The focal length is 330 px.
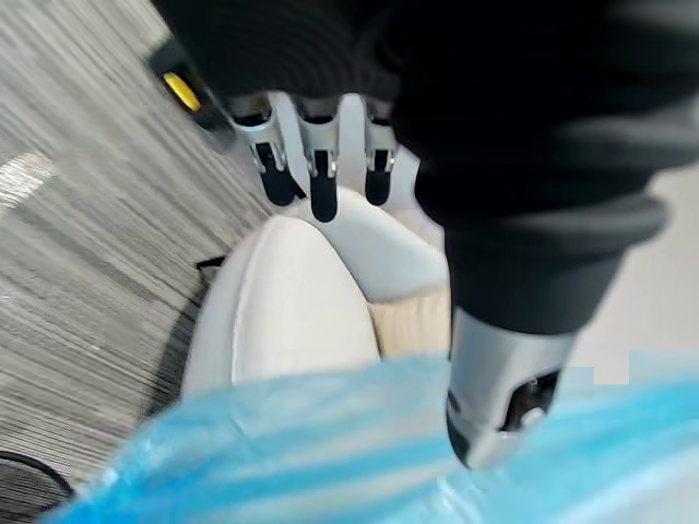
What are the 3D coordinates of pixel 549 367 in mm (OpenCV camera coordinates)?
(37, 19, 63)

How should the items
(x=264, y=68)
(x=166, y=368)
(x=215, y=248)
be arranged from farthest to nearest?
(x=215, y=248) → (x=166, y=368) → (x=264, y=68)

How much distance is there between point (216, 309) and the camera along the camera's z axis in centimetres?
61.0

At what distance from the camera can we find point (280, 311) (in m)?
0.59

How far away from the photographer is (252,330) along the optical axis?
0.55 metres

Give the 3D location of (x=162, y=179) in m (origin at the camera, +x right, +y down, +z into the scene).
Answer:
(-0.595, -0.274, 0.994)

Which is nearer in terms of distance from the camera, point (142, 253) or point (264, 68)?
point (264, 68)

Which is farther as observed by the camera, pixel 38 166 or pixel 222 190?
pixel 222 190

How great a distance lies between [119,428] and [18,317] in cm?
26.8

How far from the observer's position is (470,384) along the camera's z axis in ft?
0.24

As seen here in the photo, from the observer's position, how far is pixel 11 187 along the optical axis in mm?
618

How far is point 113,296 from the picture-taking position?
2.366 feet

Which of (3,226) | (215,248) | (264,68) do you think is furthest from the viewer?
(215,248)

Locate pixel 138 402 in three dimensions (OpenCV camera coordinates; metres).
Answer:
(-0.463, 0.275, 0.688)

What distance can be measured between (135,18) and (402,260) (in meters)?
1.30

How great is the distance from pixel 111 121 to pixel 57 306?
0.56 m

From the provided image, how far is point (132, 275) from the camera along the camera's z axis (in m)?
0.79

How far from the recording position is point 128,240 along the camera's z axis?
2.645 ft

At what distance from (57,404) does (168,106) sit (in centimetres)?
102.6

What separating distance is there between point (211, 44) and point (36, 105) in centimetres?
100.1

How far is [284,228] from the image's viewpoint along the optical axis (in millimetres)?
785

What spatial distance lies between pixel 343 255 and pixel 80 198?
0.62 m
